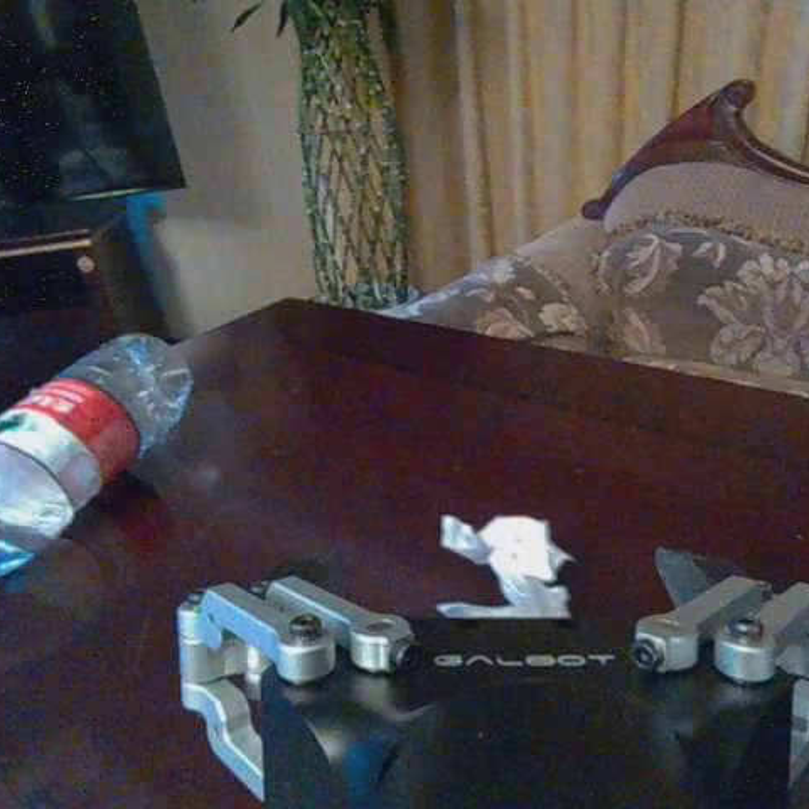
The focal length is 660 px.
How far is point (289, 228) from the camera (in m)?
2.715
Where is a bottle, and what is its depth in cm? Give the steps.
Position in the image: (42, 452)
Edge pixels: (11, 408), (81, 508)
Size in the image = √((81 - 11)² + (508 - 408)²) = 122 px
True size ≈ 6.2 cm
Depth = focal length × true size / size in the image = 660 × 6.2 / 122 = 33.5 cm
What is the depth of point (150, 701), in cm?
24.6
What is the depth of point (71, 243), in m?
1.882
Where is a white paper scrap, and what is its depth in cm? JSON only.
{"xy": [509, 563], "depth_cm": 25.3}
